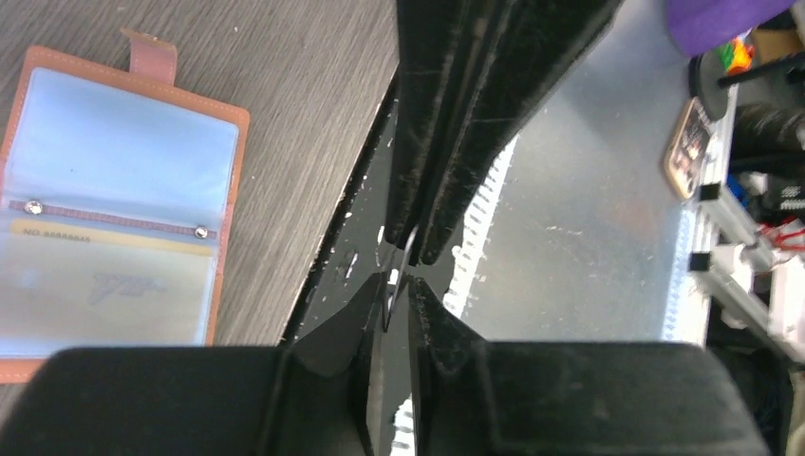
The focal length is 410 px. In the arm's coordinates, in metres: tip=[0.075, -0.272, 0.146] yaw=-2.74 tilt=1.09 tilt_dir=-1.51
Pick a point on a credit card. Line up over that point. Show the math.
Credit card: pixel (28, 227)
Spot straight below the gripper: (281, 278)
Error right in the picture ≈ -0.122 m
Error up in the picture ≈ 0.024 m
Picture right, in the arm's axes = (cos(yaw), sin(yaw)) = (cos(-2.74), sin(-2.74)) = (-0.920, -0.391)
Picture up, in the arm's axes = (-sin(yaw), cos(yaw)) = (0.391, -0.920)
Move = error right · picture right + error up · picture up = -0.122 · (-0.920, -0.391) + 0.024 · (0.391, -0.920) = (0.122, 0.026) m
New position = tip + move = (0.075, -0.272) + (0.122, 0.026) = (0.197, -0.246) m
Distance to move = √(0.122² + 0.026²) = 0.125 m
Already lined up (within 0.02 m)? 0.125 ≥ 0.02, so no
